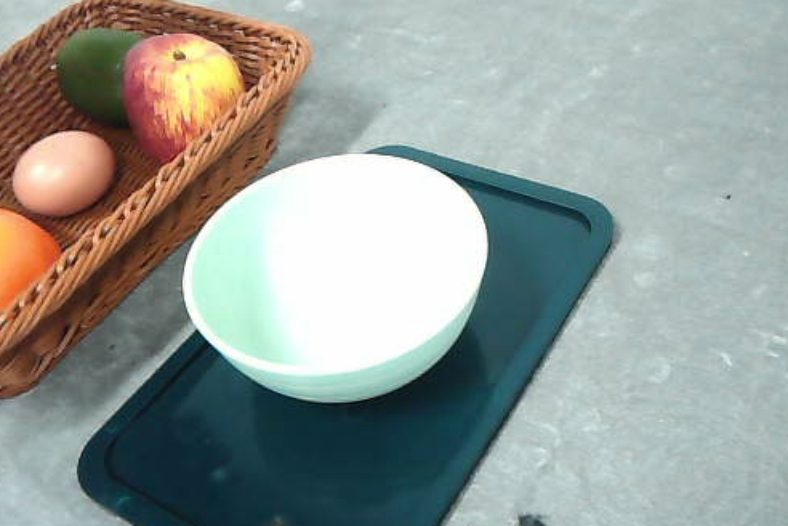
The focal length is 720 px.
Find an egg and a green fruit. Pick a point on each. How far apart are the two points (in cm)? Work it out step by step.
Egg: pixel (63, 173), depth ~ 41.0 cm
Green fruit: pixel (92, 53), depth ~ 44.3 cm
Offset in the image plane ~ 8.2 cm
Depth offset = 44.3 - 41.0 = 3.3 cm
Straight-line distance = sqrt(offset in the image plane**2 + depth offset**2) = sqrt(8.2**2 + 3.3**2) = 8.8 cm
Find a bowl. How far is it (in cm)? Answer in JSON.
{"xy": [333, 278], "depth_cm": 36.8}
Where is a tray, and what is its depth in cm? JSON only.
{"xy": [205, 454], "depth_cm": 33.4}
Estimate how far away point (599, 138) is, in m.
0.441
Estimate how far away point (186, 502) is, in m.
0.319
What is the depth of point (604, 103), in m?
0.460
